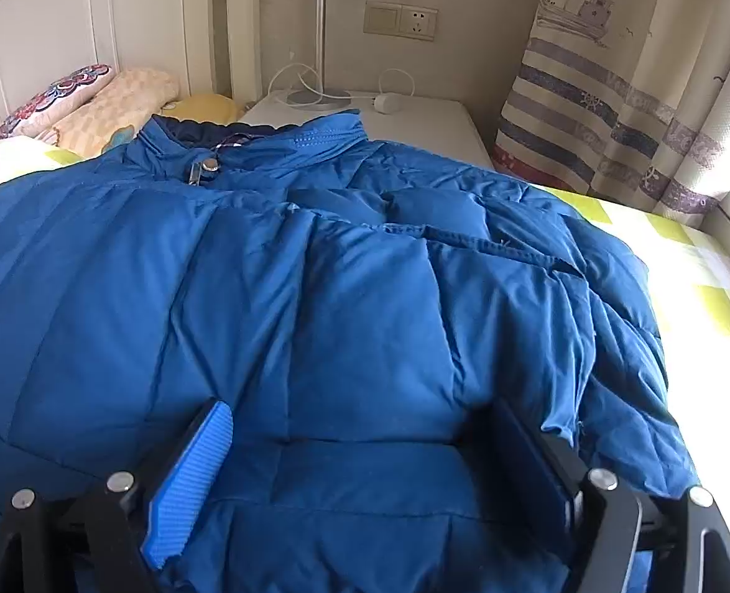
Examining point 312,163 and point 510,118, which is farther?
point 510,118

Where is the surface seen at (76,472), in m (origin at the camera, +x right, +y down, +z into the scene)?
(-0.093, 0.056, 0.088)

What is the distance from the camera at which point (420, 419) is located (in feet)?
0.358

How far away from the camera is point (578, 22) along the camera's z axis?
482mm

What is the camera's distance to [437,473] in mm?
101

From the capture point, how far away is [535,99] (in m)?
0.619

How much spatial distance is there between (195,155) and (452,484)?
0.876 ft

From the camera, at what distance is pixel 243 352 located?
0.120 meters

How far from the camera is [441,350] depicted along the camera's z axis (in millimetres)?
120

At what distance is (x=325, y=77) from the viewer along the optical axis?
2.861 feet

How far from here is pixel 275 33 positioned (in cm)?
78.2

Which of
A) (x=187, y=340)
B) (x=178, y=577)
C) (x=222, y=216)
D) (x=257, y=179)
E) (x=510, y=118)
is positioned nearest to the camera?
(x=178, y=577)

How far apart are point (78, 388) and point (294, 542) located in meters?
0.089

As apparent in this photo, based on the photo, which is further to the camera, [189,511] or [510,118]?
[510,118]

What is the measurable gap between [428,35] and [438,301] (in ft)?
3.050

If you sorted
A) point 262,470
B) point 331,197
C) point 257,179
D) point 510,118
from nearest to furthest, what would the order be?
point 262,470 → point 331,197 → point 257,179 → point 510,118

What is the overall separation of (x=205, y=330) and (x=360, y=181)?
0.146m

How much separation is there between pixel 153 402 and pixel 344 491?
67 mm

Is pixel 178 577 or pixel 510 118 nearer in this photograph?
pixel 178 577

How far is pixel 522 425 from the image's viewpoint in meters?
0.094

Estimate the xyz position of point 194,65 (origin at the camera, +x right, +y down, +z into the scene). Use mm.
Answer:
(-448, -613, 811)

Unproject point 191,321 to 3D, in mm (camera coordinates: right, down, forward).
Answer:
(-61, 8, 125)

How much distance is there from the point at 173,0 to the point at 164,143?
0.814 meters
